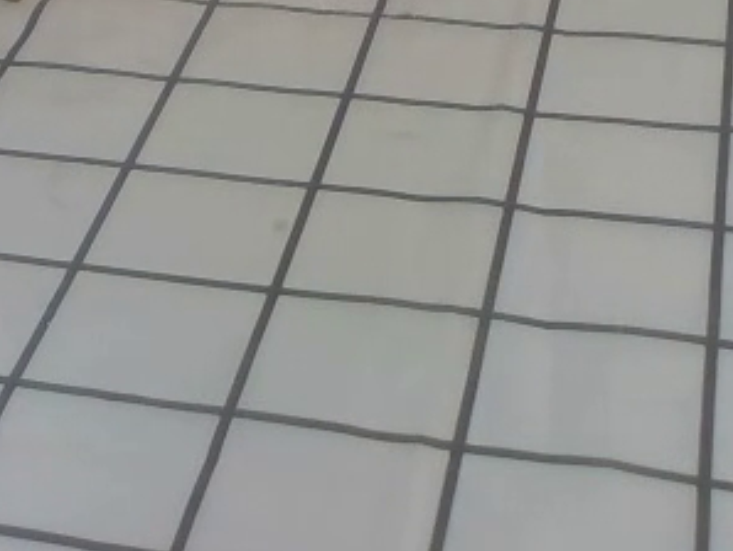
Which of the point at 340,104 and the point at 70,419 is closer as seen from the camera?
the point at 70,419

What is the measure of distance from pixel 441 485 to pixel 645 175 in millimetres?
107

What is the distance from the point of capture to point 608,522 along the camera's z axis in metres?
0.277

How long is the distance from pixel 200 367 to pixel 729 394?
10.7cm

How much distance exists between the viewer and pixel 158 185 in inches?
14.02

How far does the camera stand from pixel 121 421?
0.298 m

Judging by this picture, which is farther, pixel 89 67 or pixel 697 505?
pixel 89 67

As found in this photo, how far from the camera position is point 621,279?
327 millimetres

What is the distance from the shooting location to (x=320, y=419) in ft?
0.976

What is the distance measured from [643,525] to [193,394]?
3.68 inches

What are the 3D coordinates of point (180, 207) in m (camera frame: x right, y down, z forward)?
(-0.044, -0.016, 0.350)

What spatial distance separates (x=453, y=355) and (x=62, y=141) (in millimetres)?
122

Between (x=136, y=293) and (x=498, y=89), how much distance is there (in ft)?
0.367

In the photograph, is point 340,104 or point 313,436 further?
point 340,104

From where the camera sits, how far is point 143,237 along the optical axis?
13.44 inches

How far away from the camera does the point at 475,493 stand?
0.282 m

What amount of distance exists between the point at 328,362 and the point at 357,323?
0.52 inches

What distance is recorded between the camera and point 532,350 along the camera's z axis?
1.019ft

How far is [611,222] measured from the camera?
341 millimetres

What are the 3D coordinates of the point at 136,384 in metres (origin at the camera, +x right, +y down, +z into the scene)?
(-0.048, 0.023, 0.306)

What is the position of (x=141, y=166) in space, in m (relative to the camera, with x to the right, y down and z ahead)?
(-0.055, -0.027, 0.361)
